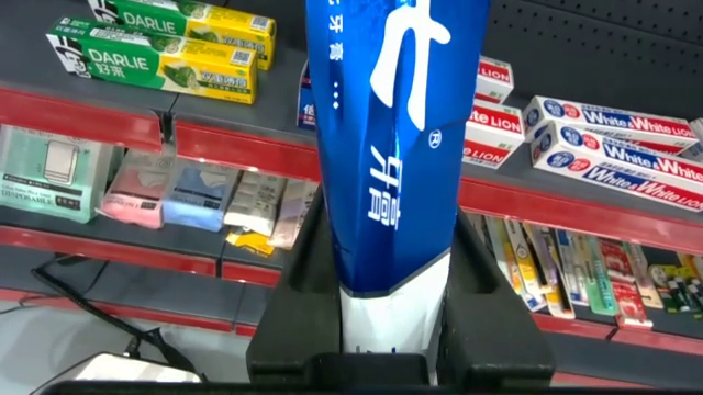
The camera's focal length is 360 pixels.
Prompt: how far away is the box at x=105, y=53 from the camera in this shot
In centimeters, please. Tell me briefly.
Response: From the lens, the box at x=105, y=53 is about 34.8 centimeters away.

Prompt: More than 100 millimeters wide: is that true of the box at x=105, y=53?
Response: no

